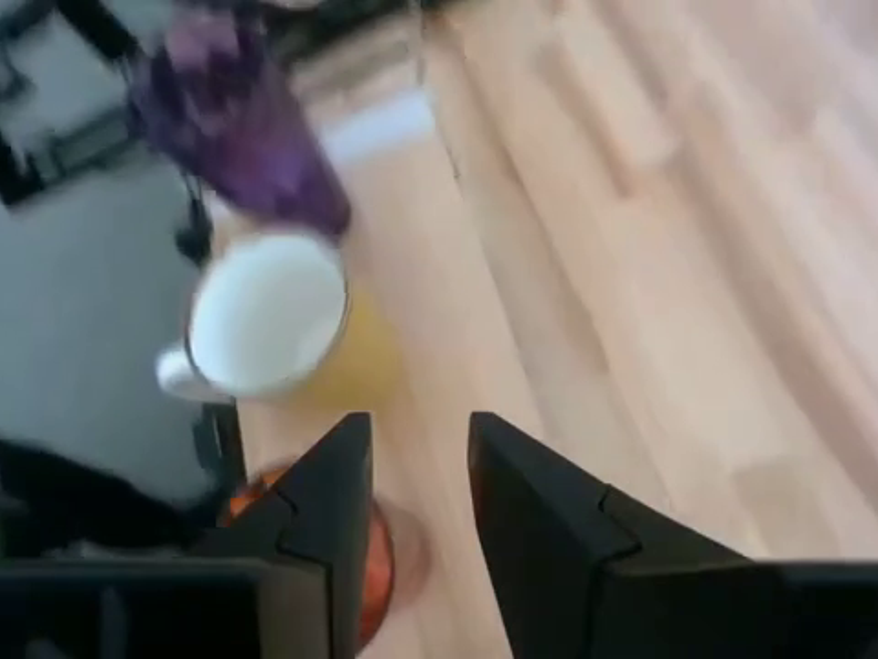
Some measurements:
the purple tumbler at pixel (231, 119) left-right relation to gripper: Left.
lateral correction for the mug at pixel (271, 321): 6.2 cm left.
Vertical TCP aim correction toward the purple tumbler at pixel (231, 119) (wrist cam): Up.
